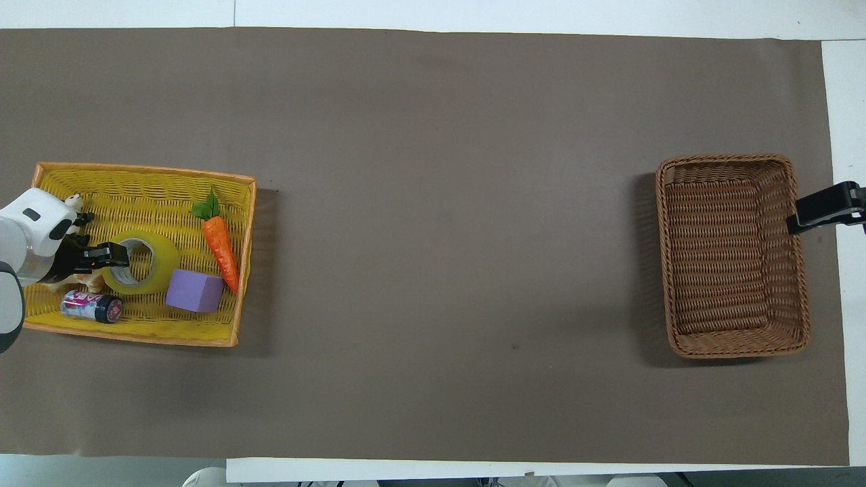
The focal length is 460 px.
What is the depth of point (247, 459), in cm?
81.7
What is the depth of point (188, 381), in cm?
82.0
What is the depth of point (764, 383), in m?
0.840
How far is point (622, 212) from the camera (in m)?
0.857
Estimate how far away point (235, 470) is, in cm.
81.6
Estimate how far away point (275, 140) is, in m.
0.873
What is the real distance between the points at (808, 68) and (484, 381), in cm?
85.4
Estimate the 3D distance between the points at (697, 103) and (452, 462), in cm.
80.5
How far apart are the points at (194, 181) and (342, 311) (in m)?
0.347
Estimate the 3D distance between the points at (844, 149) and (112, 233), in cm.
136.3
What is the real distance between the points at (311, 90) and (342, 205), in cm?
23.1
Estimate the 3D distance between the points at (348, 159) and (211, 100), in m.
0.286
